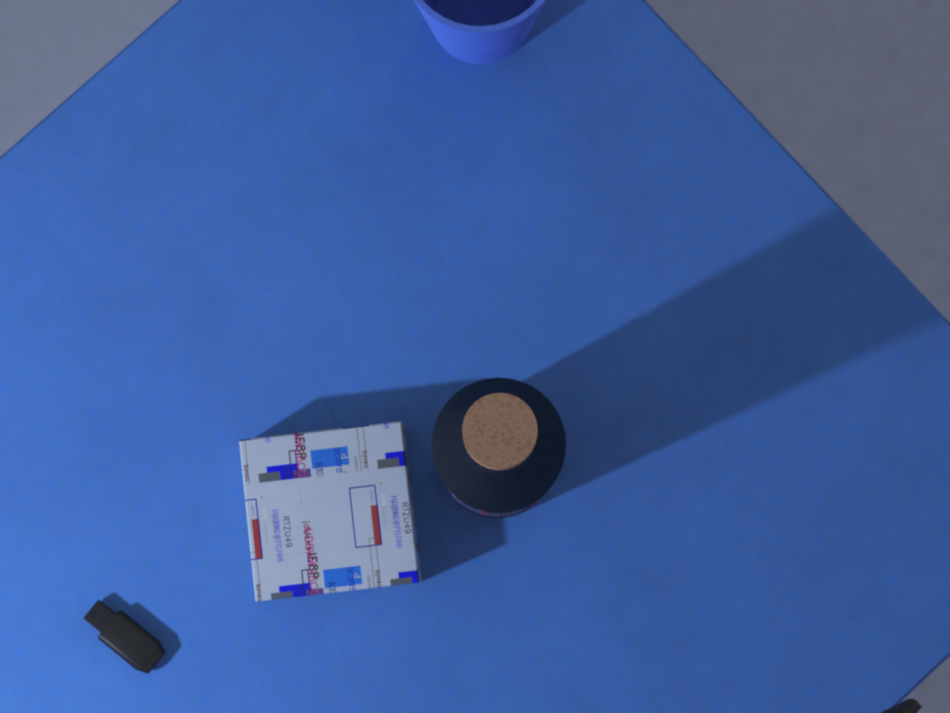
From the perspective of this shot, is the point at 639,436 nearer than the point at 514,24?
No

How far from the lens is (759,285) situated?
0.980 meters

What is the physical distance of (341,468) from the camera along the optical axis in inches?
37.20

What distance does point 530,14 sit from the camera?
2.929ft

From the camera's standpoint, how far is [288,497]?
3.096ft

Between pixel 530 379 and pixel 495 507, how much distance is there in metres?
0.160

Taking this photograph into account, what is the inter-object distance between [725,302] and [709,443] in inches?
2.93

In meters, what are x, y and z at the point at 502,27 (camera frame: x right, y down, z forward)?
(0.013, -0.157, 0.892)

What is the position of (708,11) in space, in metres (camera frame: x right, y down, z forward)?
(0.234, -0.345, 1.874)

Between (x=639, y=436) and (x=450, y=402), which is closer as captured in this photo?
(x=450, y=402)

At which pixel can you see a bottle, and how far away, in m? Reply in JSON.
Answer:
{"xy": [499, 447], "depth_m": 0.741}

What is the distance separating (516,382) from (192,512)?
0.225 metres

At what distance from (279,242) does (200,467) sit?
0.125 meters

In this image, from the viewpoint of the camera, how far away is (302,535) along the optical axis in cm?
94.2

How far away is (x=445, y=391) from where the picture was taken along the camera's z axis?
976mm

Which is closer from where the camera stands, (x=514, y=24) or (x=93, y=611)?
(x=514, y=24)

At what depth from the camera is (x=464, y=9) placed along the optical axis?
0.993 metres

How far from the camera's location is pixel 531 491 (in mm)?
820
